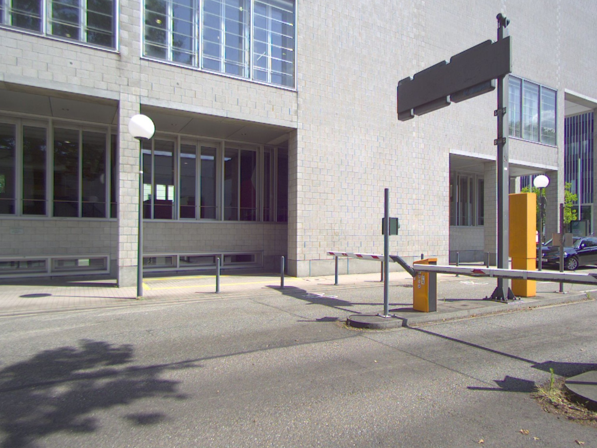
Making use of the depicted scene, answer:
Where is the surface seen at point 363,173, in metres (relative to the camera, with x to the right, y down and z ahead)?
(2.39, -1.79, 14.39)

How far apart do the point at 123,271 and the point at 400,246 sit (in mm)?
10082

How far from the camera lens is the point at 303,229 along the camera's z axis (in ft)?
42.9

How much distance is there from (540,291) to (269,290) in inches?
250

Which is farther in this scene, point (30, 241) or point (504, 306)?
point (30, 241)

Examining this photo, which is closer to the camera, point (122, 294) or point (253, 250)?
point (122, 294)

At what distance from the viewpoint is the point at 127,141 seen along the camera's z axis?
406 inches

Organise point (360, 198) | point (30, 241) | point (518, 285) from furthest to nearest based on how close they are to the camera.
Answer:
point (360, 198) > point (30, 241) > point (518, 285)

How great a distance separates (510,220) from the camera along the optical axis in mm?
8871

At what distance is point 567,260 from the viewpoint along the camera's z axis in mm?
17457

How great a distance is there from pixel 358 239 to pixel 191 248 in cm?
601

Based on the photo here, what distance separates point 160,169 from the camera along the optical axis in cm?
3796

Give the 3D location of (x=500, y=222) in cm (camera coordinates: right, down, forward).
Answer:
(422, -4, 817)

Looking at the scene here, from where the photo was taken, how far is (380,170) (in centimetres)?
1481

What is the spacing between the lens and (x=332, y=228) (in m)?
13.6

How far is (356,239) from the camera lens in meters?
14.2

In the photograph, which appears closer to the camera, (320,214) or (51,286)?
(51,286)

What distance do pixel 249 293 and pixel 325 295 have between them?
1878mm

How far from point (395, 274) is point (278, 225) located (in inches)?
193

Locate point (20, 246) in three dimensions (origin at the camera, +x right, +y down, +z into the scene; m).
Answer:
(-8.07, 0.63, 11.22)

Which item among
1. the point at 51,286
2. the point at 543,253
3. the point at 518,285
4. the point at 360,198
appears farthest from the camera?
the point at 543,253

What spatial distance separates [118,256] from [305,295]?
5086 millimetres

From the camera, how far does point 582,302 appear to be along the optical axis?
8234mm
